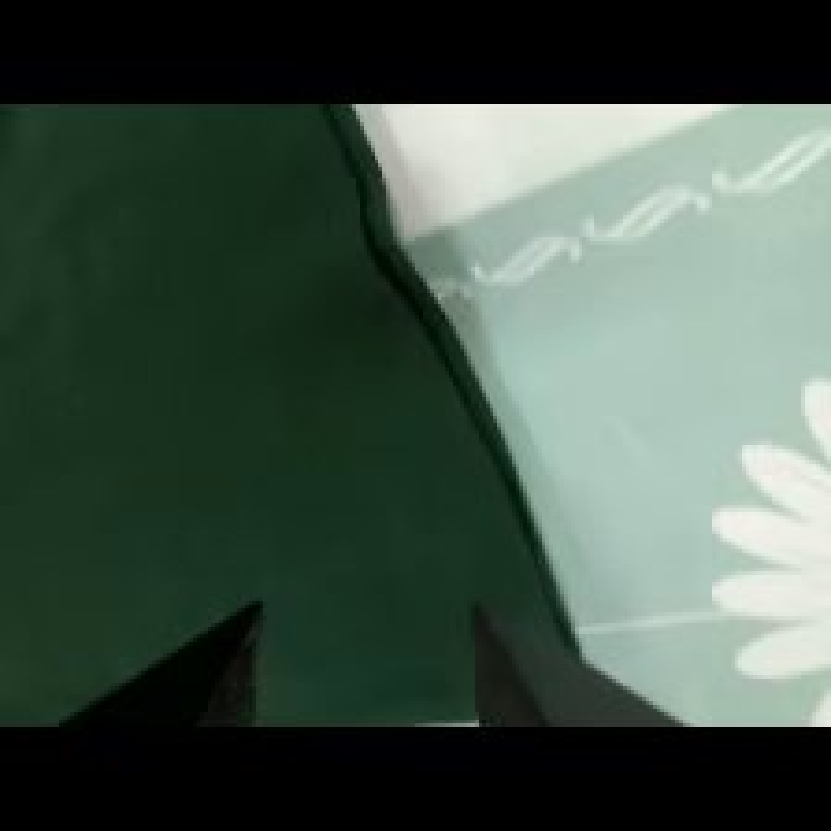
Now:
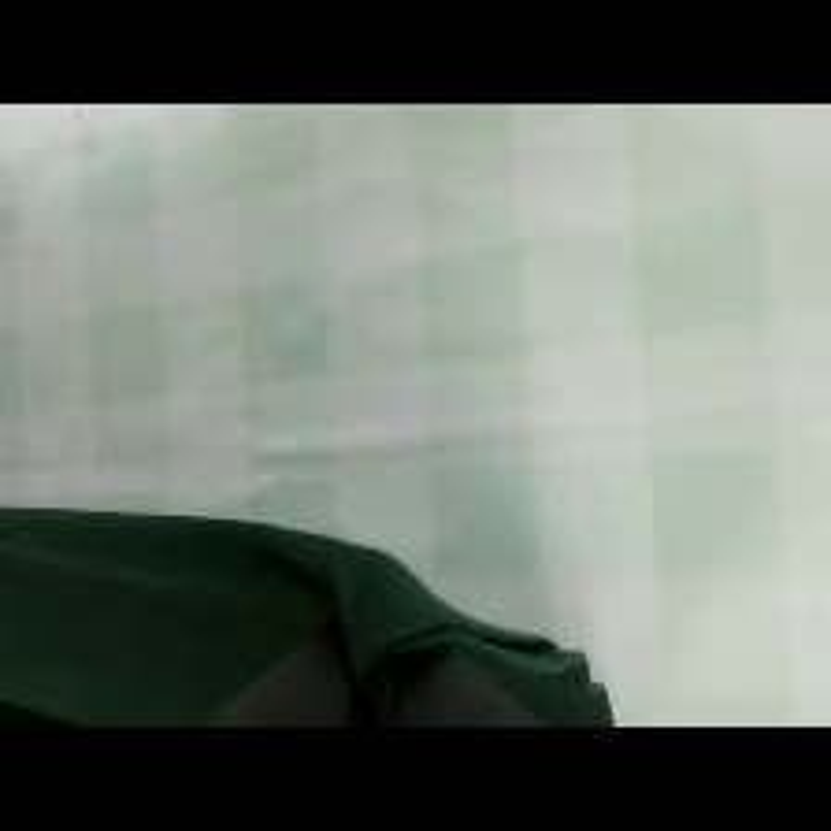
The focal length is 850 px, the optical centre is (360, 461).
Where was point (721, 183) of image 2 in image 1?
out of view
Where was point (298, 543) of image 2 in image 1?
out of view
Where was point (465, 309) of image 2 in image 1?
out of view
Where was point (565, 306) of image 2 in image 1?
out of view
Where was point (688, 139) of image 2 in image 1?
out of view
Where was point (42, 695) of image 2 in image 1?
out of view
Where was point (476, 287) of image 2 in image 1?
out of view
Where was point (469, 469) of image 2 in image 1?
out of view
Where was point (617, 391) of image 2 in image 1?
out of view
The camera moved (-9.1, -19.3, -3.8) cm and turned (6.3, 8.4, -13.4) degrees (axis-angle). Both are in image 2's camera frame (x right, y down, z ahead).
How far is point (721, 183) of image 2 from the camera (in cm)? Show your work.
In image 1: out of view, so can't triangulate
Depth ≈ 29.6 cm
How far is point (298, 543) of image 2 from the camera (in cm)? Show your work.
In image 1: out of view, so can't triangulate
Depth ≈ 35.7 cm
